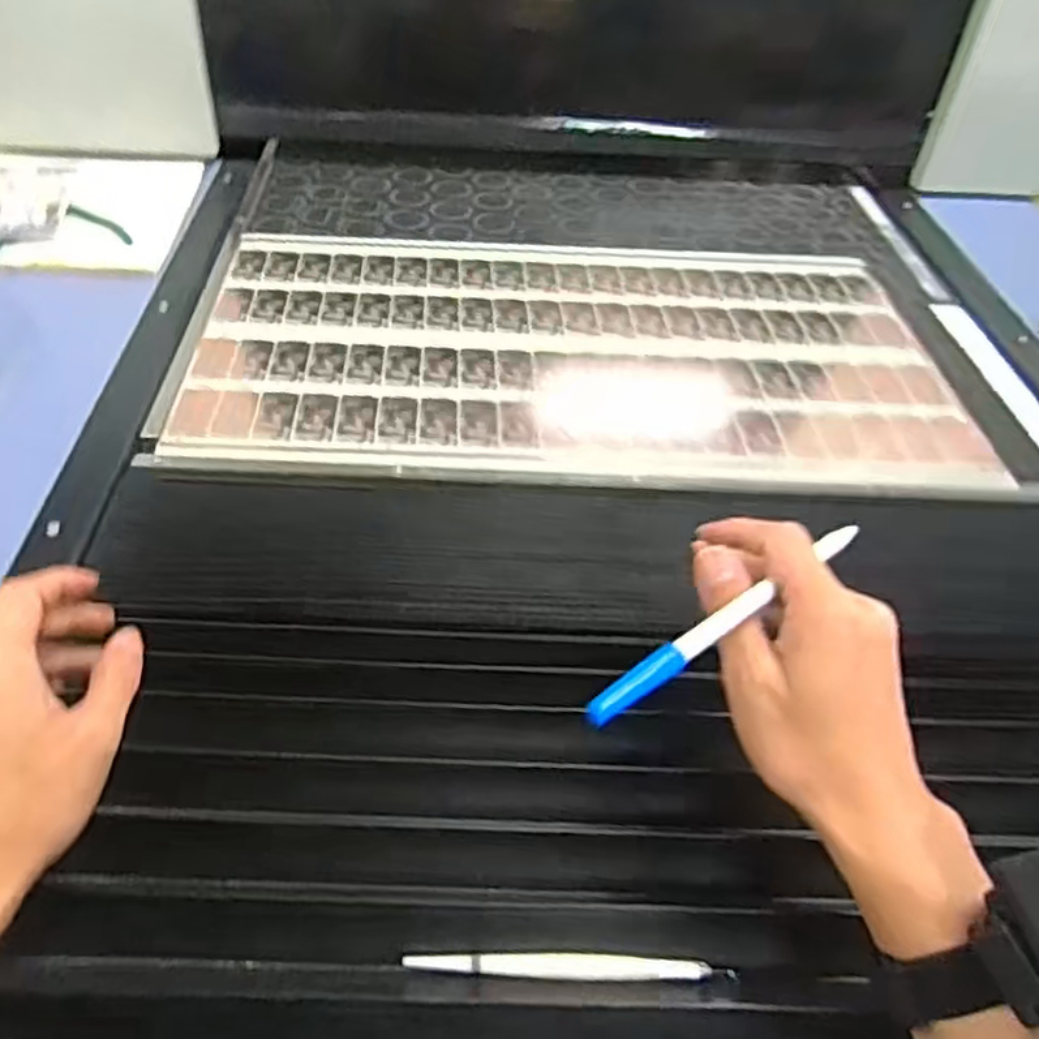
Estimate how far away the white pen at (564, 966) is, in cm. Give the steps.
Opposite edges: (401, 962), (728, 973)
Physical span parallel to the image plane ≈ 15.0 cm
Span in pixels = √((728 − 401)² + (973 − 962)²) = 327 px
Focal length ≈ 860 px
Depth = focal length × physical span / span in pixels = 860 × 15.0 / 327 = 39.4 cm
